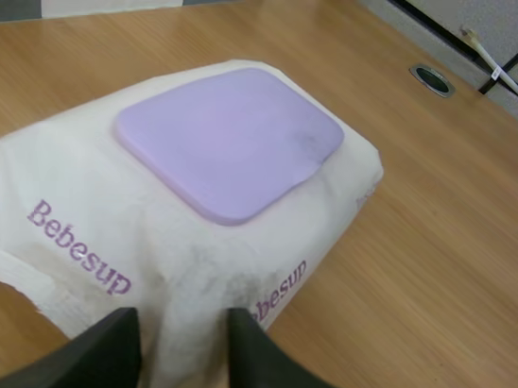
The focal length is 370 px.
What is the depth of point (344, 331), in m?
0.21
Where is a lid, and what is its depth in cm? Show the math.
Location: (230, 142)
Opposite edges: (177, 87), (291, 189)
Size in pixels = √((291 − 177)² + (189 − 87)²) = 153 px
Physical size ≈ 6.8 cm
Distance from the camera = focal length × physical size ÷ size in pixels = 370 × 6.8 ÷ 153 = 16.4 cm
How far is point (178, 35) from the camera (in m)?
0.34
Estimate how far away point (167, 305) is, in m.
0.11
